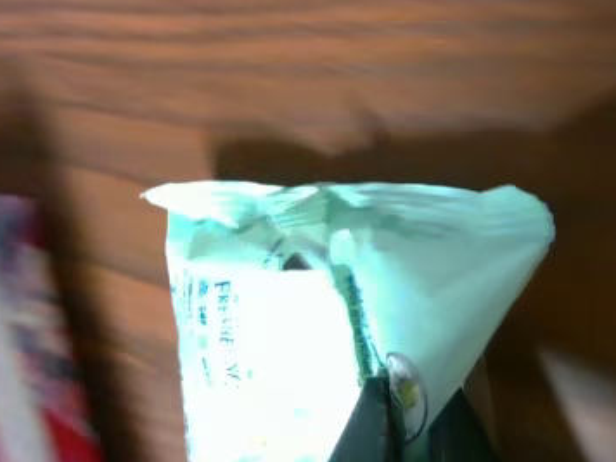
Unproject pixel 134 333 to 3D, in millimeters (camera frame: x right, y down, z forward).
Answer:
(-44, 26, 155)

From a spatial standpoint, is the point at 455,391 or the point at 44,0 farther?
the point at 44,0

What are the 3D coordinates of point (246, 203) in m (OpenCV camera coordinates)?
(-0.012, -0.006, 0.119)

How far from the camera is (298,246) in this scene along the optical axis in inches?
4.14

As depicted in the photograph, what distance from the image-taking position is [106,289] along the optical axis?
6.19 inches

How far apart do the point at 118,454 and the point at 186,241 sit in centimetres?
7.7

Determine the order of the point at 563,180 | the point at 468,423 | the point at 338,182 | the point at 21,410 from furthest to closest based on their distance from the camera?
the point at 21,410, the point at 338,182, the point at 563,180, the point at 468,423

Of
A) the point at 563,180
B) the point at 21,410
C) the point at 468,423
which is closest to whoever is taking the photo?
the point at 468,423

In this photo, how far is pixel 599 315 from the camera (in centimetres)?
9.9

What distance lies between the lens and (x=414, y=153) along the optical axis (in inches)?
4.38

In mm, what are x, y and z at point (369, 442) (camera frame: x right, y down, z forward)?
(8, 26, 70)

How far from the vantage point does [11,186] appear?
0.553 ft

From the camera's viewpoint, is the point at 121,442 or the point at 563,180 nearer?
the point at 563,180

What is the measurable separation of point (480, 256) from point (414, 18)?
5.3 centimetres

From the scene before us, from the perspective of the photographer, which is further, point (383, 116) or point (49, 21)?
point (49, 21)

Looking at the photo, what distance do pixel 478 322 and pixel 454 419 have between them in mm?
15

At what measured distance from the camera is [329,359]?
0.101 meters

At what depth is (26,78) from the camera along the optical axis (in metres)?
0.160

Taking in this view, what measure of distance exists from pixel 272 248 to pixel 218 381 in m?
0.031

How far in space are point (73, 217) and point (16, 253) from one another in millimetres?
16

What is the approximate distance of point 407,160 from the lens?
0.368 ft

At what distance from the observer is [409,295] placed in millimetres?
79

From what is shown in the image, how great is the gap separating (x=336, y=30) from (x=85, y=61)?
0.069 meters
